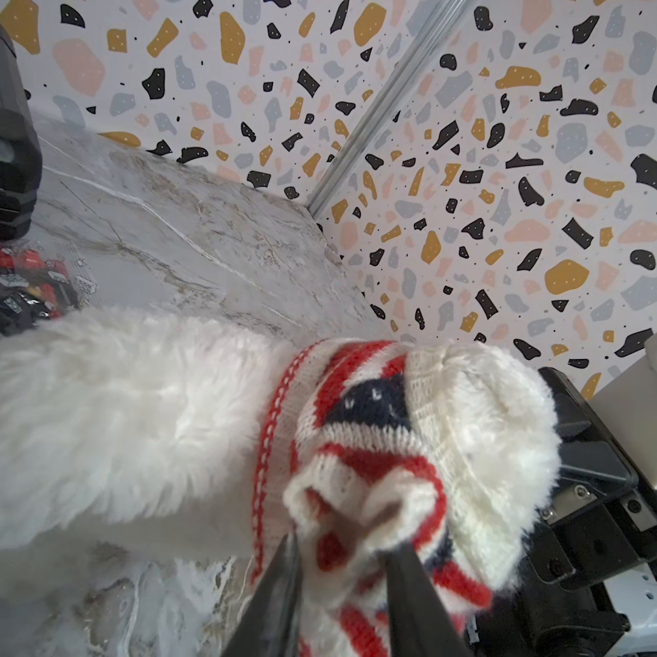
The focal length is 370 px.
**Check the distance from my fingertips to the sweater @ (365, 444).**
1.1 inches.

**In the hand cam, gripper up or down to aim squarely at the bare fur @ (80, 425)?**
Up.

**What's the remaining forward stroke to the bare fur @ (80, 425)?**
0.9 inches.

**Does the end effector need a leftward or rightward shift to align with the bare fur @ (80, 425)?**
Left.

